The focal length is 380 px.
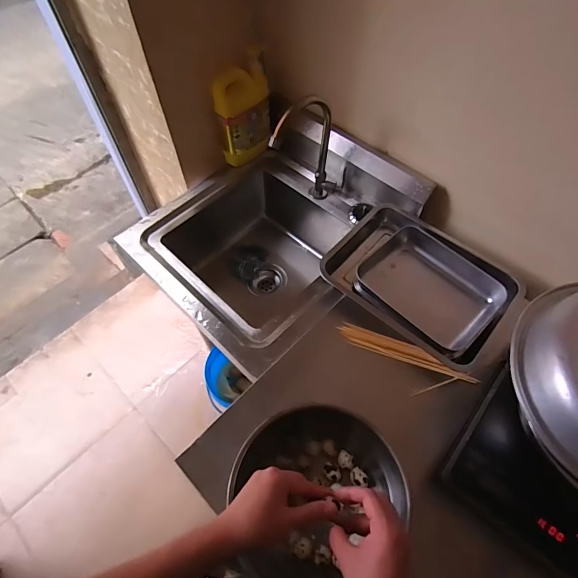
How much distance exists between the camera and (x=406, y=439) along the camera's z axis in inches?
27.79

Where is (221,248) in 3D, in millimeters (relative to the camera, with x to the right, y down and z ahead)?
(-192, -116, 1081)

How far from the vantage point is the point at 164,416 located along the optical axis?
1.525m

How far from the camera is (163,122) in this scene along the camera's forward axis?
0.868 meters

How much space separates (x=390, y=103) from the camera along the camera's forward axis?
0.861 metres

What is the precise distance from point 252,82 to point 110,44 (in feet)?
1.037

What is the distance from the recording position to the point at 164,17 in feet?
2.314

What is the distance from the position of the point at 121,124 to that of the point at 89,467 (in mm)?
1201

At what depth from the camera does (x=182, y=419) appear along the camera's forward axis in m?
1.492

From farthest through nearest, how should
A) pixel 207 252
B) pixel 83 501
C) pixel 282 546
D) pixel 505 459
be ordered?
pixel 83 501 > pixel 207 252 > pixel 505 459 > pixel 282 546

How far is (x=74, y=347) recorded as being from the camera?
165.9cm

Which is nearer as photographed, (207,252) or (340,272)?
(340,272)

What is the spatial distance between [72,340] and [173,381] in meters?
0.509

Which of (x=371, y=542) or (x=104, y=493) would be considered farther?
(x=104, y=493)

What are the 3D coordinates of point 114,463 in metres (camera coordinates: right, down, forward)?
(-0.651, 0.653, 1.413)

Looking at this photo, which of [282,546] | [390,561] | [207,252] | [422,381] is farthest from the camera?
[207,252]

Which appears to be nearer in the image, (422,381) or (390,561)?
(390,561)

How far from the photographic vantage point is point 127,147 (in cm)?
115.8

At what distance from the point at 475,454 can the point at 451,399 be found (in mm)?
96

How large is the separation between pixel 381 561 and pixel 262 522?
13.1 cm

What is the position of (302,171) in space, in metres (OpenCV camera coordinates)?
(0.037, -0.329, 1.061)

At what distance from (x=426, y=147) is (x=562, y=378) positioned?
608 millimetres

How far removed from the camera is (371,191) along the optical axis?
3.083ft
